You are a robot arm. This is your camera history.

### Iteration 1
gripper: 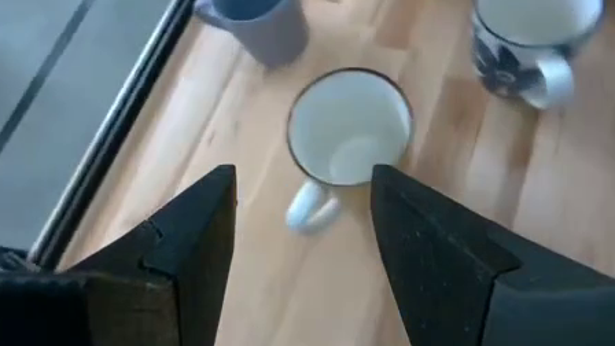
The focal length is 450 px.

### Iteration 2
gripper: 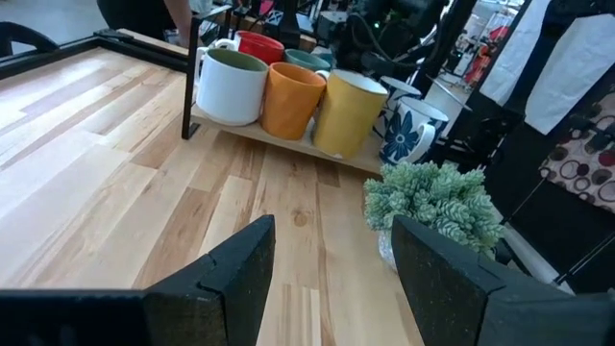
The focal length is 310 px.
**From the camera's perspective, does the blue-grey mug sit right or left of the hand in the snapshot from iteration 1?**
left

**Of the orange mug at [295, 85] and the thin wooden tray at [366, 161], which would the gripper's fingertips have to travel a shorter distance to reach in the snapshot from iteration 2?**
the orange mug

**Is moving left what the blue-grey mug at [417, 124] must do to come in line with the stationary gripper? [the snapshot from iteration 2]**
yes

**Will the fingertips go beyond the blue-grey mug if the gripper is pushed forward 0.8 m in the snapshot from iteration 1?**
yes

